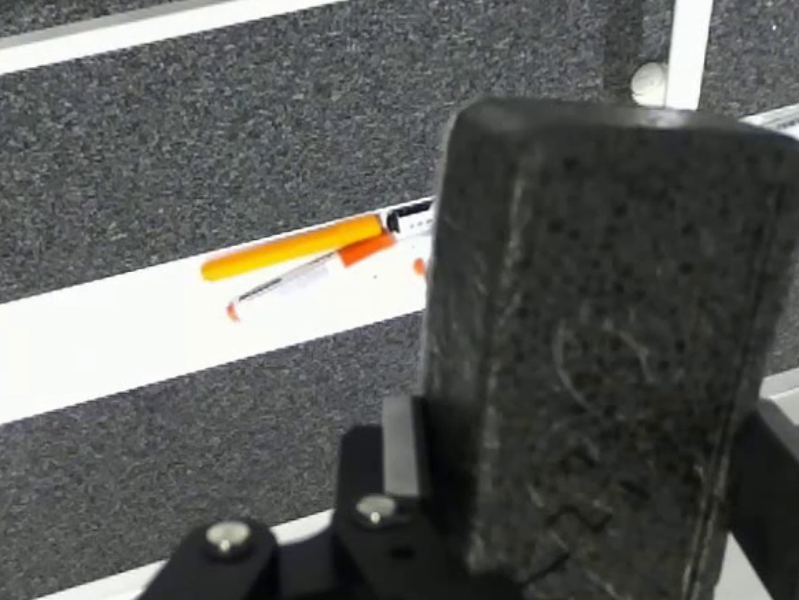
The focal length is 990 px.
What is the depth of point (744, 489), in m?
0.157
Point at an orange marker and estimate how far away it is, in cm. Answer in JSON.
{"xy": [364, 227], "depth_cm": 72.9}
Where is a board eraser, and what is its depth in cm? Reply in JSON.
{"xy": [619, 220], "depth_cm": 14.0}
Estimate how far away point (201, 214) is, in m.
1.503
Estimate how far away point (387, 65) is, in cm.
145.8
